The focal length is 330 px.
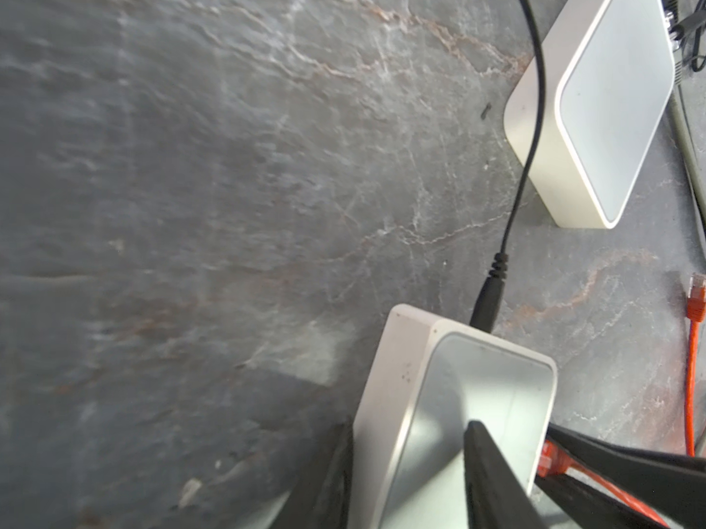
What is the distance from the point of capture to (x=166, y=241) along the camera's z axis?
0.079 m

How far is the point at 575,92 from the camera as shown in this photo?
0.107 meters

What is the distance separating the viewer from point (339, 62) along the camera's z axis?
0.091 meters

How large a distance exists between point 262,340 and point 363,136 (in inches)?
2.38

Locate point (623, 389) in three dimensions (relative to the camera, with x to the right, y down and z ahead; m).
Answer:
(0.184, 0.080, 0.199)

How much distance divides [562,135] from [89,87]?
13.0 cm

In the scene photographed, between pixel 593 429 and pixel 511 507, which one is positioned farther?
pixel 593 429

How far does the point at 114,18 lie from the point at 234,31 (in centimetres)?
2.2

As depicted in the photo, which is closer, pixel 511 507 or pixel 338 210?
pixel 511 507

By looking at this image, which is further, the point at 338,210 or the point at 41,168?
the point at 338,210

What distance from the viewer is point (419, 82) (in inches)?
4.07

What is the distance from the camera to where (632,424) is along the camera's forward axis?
8.34 inches

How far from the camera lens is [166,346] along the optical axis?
8.1 cm

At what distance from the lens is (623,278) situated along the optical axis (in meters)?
0.184

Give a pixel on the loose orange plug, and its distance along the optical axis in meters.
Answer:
[698, 298], 0.246 meters

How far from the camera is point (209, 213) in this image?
82 millimetres

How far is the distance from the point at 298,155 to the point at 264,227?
2.0 centimetres

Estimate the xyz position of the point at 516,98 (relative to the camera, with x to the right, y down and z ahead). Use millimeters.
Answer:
(64, -60, 118)
